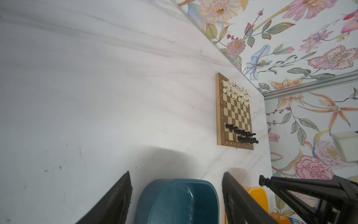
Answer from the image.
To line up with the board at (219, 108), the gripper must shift right.
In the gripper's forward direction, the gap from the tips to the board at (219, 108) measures 0.313 m.
